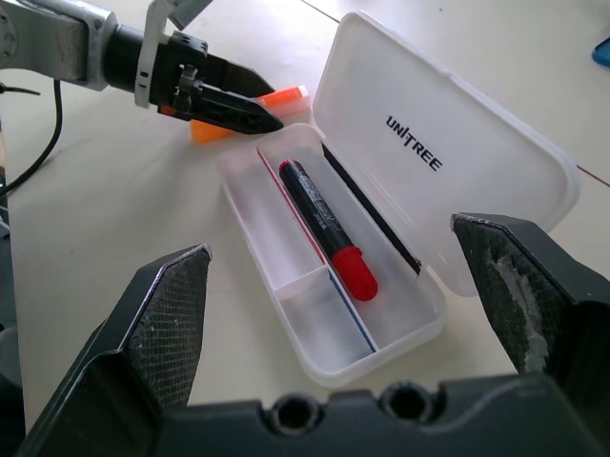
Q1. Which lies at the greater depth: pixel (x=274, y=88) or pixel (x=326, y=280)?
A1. pixel (x=274, y=88)

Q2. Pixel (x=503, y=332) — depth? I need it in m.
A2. 0.081

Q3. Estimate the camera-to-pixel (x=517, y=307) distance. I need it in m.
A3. 0.074

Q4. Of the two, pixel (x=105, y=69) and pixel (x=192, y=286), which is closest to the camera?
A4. pixel (x=192, y=286)

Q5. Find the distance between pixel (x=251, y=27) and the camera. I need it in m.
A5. 0.452

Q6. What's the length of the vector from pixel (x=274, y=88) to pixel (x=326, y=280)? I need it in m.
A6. 0.220

